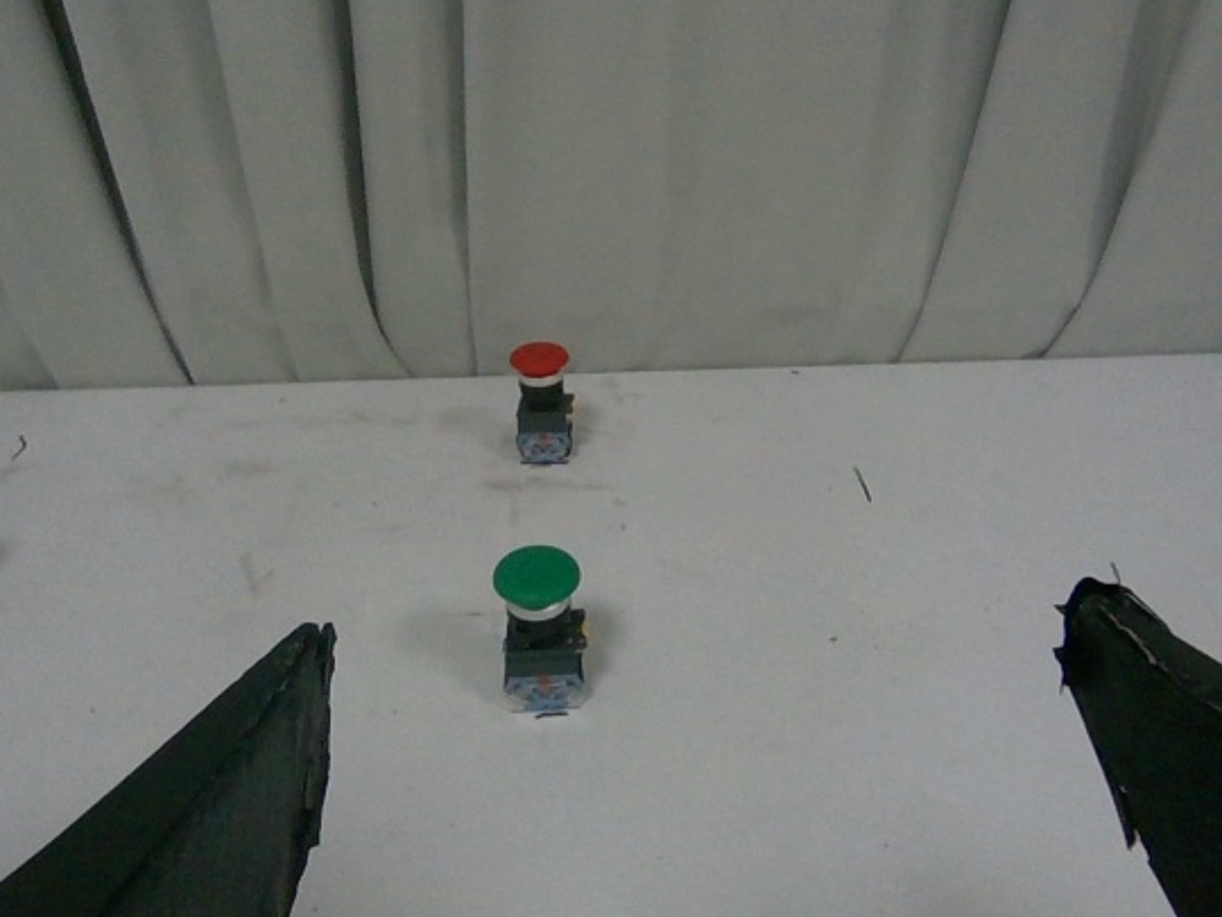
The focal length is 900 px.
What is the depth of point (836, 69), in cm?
57.0
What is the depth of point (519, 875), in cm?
35.6
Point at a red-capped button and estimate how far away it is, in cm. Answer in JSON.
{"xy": [535, 358], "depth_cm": 57.8}
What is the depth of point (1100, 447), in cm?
60.6
